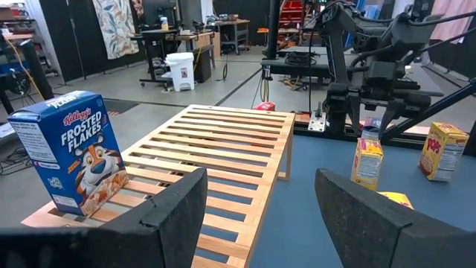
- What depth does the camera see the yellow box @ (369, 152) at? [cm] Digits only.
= 45.6
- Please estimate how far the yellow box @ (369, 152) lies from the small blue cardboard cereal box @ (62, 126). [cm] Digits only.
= 47.7
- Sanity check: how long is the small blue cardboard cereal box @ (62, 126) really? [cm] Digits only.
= 12.5
